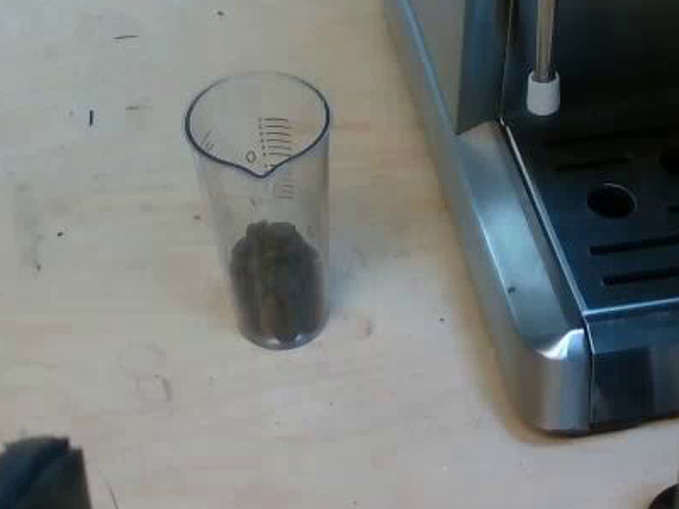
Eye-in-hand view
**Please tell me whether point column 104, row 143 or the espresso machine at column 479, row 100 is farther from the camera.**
point column 104, row 143

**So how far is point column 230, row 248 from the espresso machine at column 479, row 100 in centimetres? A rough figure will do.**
about 13 centimetres

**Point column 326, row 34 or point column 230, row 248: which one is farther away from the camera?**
point column 326, row 34

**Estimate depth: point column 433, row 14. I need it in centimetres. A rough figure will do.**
about 46 centimetres

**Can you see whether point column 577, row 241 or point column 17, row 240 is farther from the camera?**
point column 17, row 240

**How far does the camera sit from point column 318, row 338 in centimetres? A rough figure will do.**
about 44 centimetres

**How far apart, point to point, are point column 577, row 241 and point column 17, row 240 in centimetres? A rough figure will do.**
about 26 centimetres

